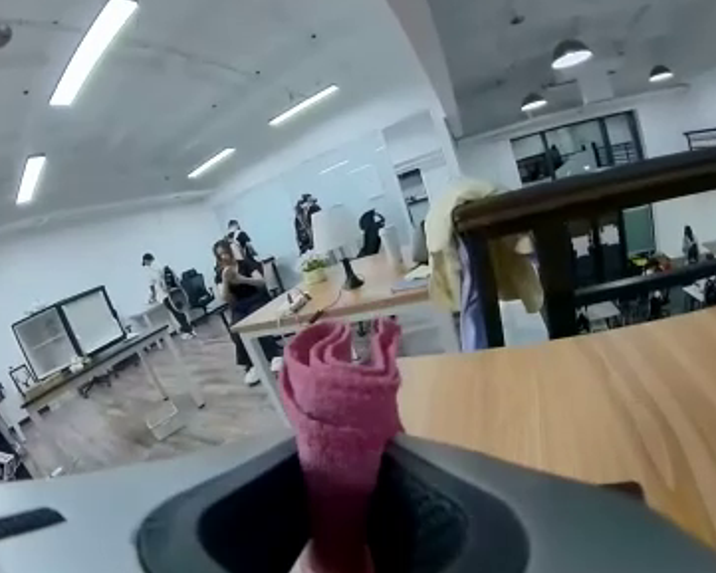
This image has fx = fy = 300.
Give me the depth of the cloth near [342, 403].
Approximately 0.08 m.

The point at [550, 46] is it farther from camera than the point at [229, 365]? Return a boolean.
True

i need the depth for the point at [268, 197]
Approximately 5.31 m.

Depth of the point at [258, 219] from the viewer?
Approximately 5.43 m.

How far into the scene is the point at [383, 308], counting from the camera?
Approximately 1.04 m.

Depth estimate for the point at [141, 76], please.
Approximately 2.63 m.

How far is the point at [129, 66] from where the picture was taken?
Approximately 2.37 m.

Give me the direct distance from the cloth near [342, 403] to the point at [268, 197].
Approximately 5.76 m.

